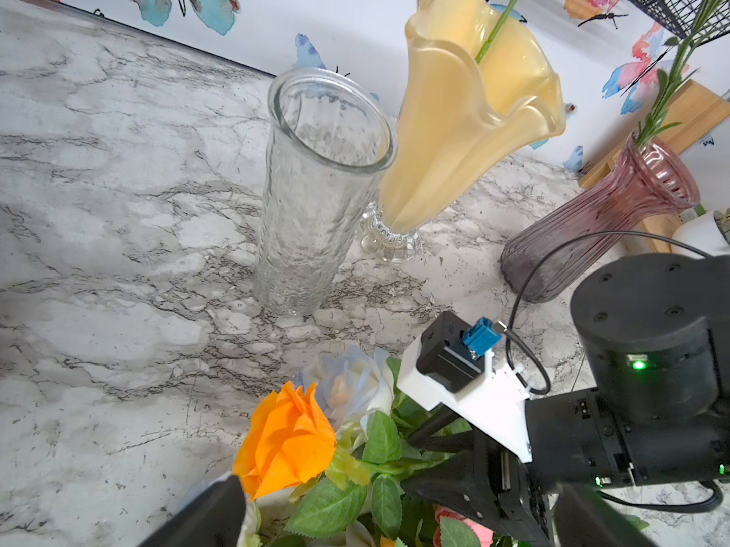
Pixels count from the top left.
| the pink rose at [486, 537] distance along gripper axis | 0.071 m |
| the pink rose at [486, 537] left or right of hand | right |
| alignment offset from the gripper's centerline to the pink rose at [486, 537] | 0.057 m to the right, 0.136 m down |
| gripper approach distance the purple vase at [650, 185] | 0.280 m |
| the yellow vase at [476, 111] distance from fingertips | 0.225 m |
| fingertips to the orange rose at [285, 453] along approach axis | 0.077 m |
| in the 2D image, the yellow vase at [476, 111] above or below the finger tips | above |
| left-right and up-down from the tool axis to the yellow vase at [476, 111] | 0.052 m to the right, 0.095 m up |
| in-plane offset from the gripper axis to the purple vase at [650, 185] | 0.244 m to the right, 0.039 m up |
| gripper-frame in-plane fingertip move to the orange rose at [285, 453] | 0.066 m to the left, 0.071 m down |
